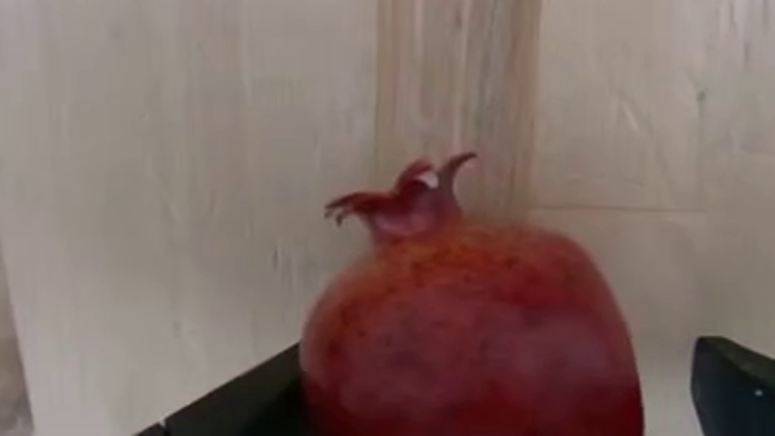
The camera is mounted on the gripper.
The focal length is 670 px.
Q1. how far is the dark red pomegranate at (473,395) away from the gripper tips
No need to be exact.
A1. 3cm.

